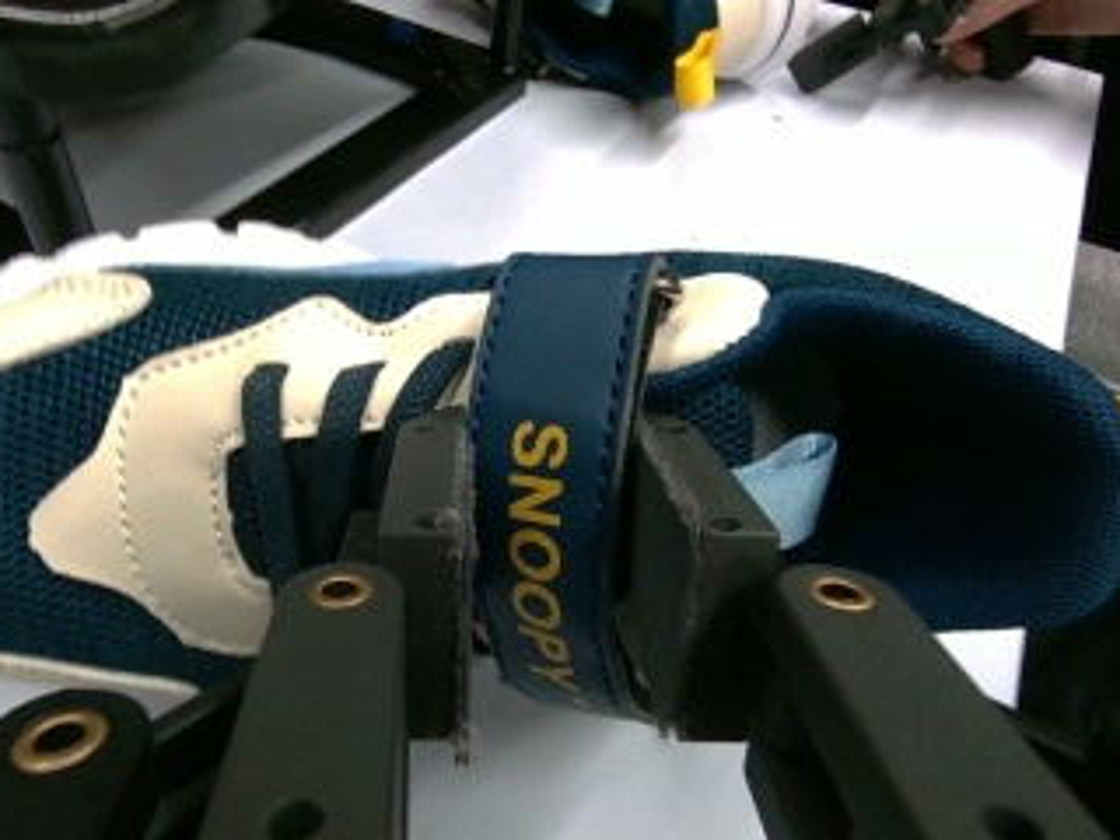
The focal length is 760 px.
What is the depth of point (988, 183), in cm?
36.7
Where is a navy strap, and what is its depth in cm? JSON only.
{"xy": [561, 362], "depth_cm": 10.0}
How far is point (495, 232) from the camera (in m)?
0.307
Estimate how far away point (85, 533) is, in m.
0.119
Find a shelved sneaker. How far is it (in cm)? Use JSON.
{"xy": [96, 449], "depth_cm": 11.7}
